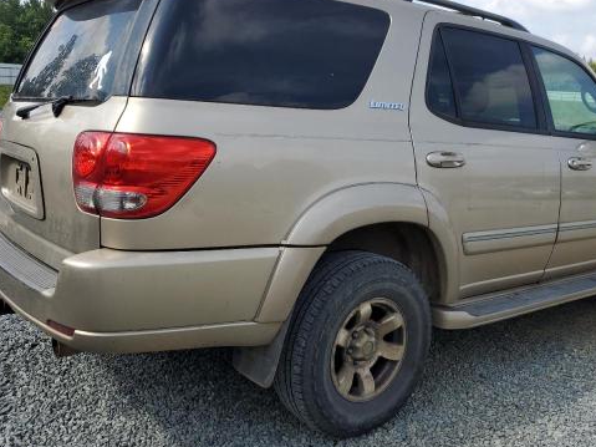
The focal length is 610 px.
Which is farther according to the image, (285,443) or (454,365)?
(454,365)

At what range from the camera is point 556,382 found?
10.6 ft

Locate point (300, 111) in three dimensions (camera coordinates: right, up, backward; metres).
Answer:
(0.01, 0.44, -2.40)

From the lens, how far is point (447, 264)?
2.88m

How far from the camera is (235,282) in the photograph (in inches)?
88.5

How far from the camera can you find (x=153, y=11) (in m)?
2.25

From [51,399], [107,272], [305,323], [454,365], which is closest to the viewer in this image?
[107,272]

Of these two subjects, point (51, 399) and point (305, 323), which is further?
point (51, 399)

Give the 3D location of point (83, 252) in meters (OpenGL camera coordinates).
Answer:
(-0.76, -0.10, -2.21)

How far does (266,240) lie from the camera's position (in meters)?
2.29

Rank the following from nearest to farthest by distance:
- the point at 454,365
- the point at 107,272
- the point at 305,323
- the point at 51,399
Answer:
1. the point at 107,272
2. the point at 305,323
3. the point at 51,399
4. the point at 454,365

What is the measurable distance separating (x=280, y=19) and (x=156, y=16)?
50cm

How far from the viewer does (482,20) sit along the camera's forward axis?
3.27 meters

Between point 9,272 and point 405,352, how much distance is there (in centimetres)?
170

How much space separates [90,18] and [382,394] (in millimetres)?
2123

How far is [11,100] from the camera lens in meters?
3.22

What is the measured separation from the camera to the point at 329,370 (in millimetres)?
2514

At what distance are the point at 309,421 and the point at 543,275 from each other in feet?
5.88

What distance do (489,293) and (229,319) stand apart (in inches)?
63.9

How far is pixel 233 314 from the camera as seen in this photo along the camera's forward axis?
229 cm

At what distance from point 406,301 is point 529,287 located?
1.17 m

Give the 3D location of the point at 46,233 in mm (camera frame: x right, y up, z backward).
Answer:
(-990, -38, -2469)

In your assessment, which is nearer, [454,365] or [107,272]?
[107,272]
